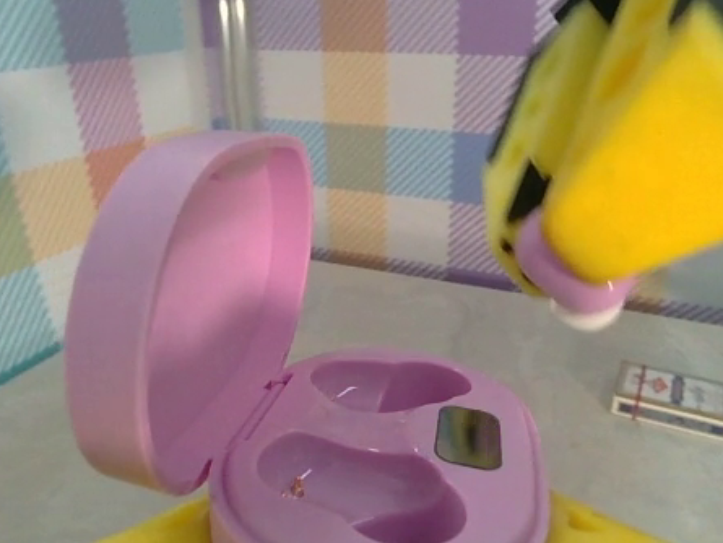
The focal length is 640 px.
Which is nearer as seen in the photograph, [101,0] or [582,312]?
[582,312]

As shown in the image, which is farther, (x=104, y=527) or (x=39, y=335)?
(x=39, y=335)

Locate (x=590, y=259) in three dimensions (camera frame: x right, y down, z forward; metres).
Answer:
(0.036, -0.002, 0.100)

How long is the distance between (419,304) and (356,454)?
632 mm

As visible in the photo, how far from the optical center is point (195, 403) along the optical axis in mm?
83

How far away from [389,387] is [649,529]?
0.374 m

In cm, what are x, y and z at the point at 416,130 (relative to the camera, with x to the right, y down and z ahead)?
(6.9, -17.4, 79.9)

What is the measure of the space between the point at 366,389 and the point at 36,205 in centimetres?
61.3

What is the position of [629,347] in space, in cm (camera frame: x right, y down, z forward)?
(26.1, 7.4, 61.1)

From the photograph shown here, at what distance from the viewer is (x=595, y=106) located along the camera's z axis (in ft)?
0.336

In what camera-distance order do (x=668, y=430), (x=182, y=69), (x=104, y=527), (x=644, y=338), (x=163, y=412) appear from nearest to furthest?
(x=163, y=412), (x=104, y=527), (x=668, y=430), (x=644, y=338), (x=182, y=69)

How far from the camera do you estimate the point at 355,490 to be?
75 mm

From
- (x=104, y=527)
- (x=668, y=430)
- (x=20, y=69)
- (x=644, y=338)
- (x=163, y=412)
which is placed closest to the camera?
(x=163, y=412)

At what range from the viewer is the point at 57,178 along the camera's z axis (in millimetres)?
639

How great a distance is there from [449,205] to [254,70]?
12.41 inches

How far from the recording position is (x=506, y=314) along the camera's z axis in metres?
0.680

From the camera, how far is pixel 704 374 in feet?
1.842

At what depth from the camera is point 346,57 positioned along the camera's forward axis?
2.635 feet

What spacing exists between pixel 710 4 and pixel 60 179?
659mm

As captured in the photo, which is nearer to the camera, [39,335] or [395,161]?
[39,335]

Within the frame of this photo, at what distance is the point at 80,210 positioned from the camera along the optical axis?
0.668 metres

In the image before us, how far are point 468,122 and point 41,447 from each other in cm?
56.3

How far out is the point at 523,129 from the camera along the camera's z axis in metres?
0.134
